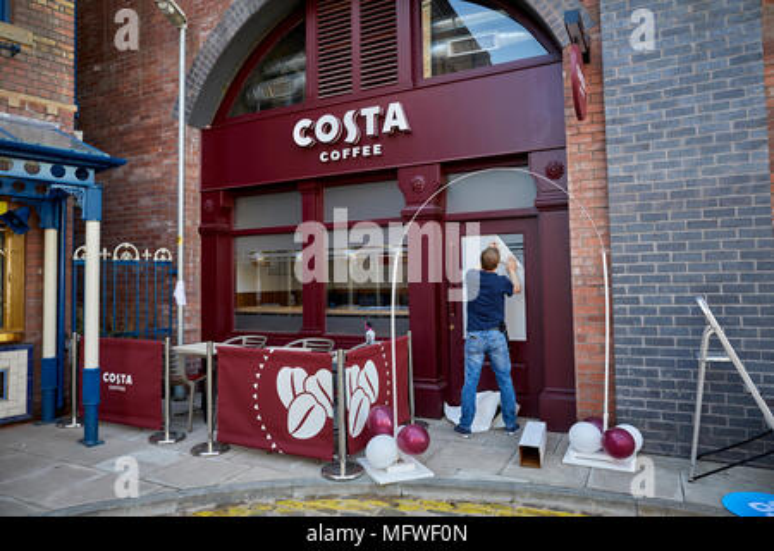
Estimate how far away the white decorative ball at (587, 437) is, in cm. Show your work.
Endpoints: (568, 436), (602, 436)
True size ≈ 30.7 cm
Size in pixels = 602 - 568 = 34 px
Focal length ≈ 500 px
Depth = focal length · true size / size in pixels = 500 · 30.7 / 34 = 451.5 cm
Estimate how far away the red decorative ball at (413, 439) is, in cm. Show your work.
Endpoints: (396, 439), (430, 439)
True size ≈ 29.3 cm
Size in pixels = 430 - 396 = 34 px
Depth = focal length · true size / size in pixels = 500 · 29.3 / 34 = 430.9 cm
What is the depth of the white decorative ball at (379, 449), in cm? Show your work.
Endpoints: (381, 434), (381, 469)
True size ≈ 29.8 cm
Size in pixels = 469 - 434 = 35 px
Depth = focal length · true size / size in pixels = 500 · 29.8 / 35 = 425.7 cm
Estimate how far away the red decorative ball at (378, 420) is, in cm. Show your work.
Endpoints: (380, 405), (380, 435)
True size ≈ 27.1 cm
Size in pixels = 435 - 405 = 30 px
Depth = focal length · true size / size in pixels = 500 · 27.1 / 30 = 451.7 cm
